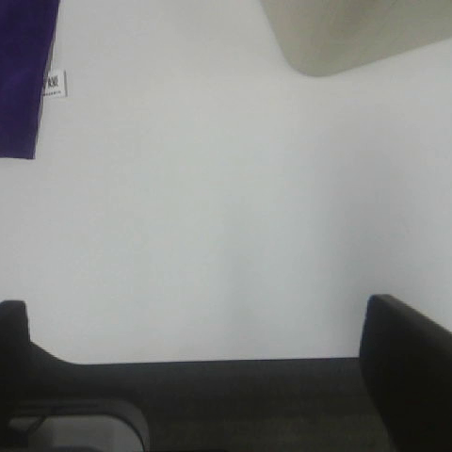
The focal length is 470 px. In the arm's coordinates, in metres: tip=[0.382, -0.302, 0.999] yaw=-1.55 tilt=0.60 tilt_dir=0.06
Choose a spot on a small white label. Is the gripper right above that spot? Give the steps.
Small white label: pixel (55, 84)
Spot straight below the gripper: (196, 324)
Gap right in the image ~ -0.118 m
Gap up in the image ~ 0.197 m
Image right, in the arm's axes = (cos(yaw), sin(yaw)) = (cos(-1.55), sin(-1.55)) = (0.021, -1.000)
Image up, in the arm's axes = (-sin(yaw), cos(yaw)) = (1.000, 0.021)
Move = gap right * image right + gap up * image up = -0.118 * (0.021, -1.000) + 0.197 * (1.000, 0.021) = (0.195, 0.122) m
Goal = tip + move = (0.382, -0.302) + (0.195, 0.122) = (0.577, -0.180) m
Length of the move = sqrt(0.195**2 + 0.122**2) = 0.230 m
Lined up (within 0.02 m)? 0.230 >= 0.02, so no
